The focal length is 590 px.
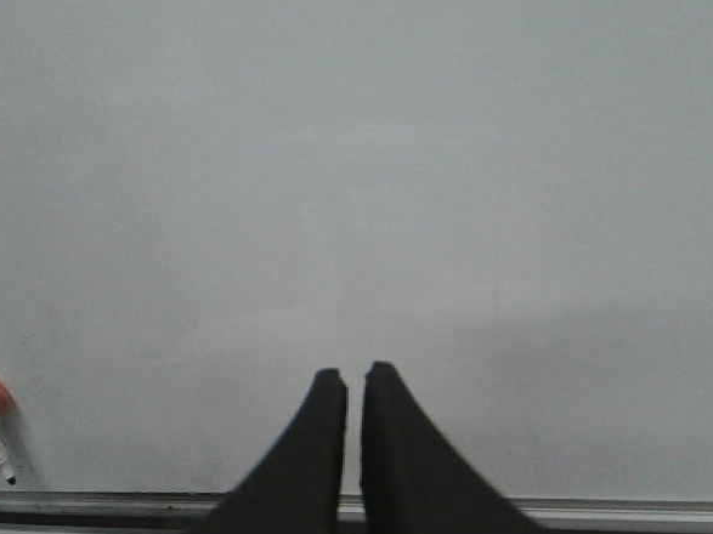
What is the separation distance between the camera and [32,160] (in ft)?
1.03

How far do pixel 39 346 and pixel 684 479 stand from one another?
37.6 cm

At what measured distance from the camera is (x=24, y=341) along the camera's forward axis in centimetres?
38.3

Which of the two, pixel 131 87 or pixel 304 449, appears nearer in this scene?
pixel 304 449

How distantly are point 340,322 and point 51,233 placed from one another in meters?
0.17

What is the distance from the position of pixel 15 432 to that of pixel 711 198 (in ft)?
1.48

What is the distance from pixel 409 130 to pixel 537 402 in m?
0.15

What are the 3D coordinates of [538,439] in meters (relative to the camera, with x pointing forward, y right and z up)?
(0.312, 0.094, -0.089)

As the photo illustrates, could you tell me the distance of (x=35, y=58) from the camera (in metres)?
0.29

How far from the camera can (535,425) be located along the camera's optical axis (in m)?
0.31

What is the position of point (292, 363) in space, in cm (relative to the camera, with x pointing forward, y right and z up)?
(33.3, -3.6, -5.4)

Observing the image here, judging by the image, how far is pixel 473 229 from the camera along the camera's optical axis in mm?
267

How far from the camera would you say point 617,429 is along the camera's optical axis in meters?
0.30

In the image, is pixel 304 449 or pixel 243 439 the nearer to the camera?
pixel 304 449

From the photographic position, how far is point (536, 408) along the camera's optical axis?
0.993ft

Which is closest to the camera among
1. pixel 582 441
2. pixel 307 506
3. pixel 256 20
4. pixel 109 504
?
pixel 307 506

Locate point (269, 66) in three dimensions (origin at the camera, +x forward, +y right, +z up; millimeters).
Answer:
(257, -38, 88)

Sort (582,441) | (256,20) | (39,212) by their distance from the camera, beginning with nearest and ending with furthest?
1. (256,20)
2. (582,441)
3. (39,212)

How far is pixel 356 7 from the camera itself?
23.6 cm

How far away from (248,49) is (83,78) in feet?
0.29

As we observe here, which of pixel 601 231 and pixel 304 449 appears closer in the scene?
pixel 304 449

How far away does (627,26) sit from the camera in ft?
0.70

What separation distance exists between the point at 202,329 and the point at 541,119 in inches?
8.36
